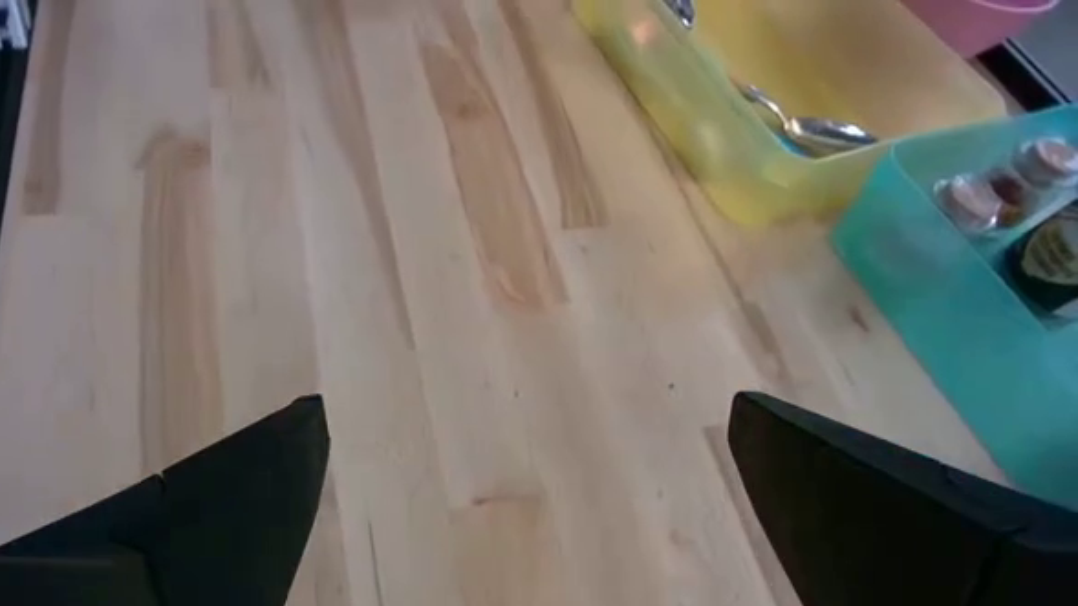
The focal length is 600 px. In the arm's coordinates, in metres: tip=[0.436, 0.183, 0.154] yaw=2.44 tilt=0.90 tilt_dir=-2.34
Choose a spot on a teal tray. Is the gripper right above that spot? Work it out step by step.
Teal tray: at (998, 354)
Going straight down, the gripper lands at: (481, 571)
Gap right in the picture ~ 0.257 m
Gap up in the picture ~ 0.100 m
Picture right, in the arm's axes = (cos(yaw), sin(yaw)) = (cos(2.44), sin(2.44)) = (-0.764, 0.645)
Picture up, in the arm's axes = (-sin(yaw), cos(yaw)) = (-0.645, -0.764)
Move = gap right * picture right + gap up * picture up = 0.257 * (-0.764, 0.645) + 0.100 * (-0.645, -0.764) = (-0.261, 0.089) m
Goal = tip + move = (0.436, 0.183) + (-0.261, 0.089) = (0.175, 0.272) m
Length of the move = sqrt((-0.261)**2 + 0.089**2) = 0.276 m
Lined up (within 0.02 m)? 0.276 >= 0.02, so no
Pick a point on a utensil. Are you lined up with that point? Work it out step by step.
Utensil: at (828, 136)
Going straight down, the gripper lands at: (481, 571)
Gap right in the picture ~ 0.231 m
Gap up in the picture ~ 0.274 m
Picture right, in the arm's axes = (cos(yaw), sin(yaw)) = (cos(2.44), sin(2.44)) = (-0.764, 0.645)
Picture up, in the arm's axes = (-sin(yaw), cos(yaw)) = (-0.645, -0.764)
Move = gap right * picture right + gap up * picture up = 0.231 * (-0.764, 0.645) + 0.274 * (-0.645, -0.764) = (-0.353, -0.060) m
Goal = tip + move = (0.436, 0.183) + (-0.353, -0.060) = (0.083, 0.123) m
Length of the move = sqrt((-0.353)**2 + (-0.060)**2) = 0.358 m
Lined up (within 0.02 m)? 0.358 >= 0.02, so no
